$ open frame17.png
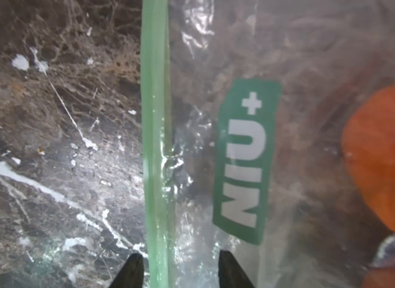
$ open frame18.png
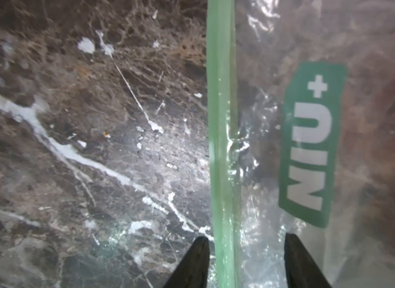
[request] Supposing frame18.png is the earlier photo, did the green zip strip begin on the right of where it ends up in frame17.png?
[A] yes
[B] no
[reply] [A]
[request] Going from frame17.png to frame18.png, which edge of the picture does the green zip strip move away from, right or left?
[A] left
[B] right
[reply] [A]
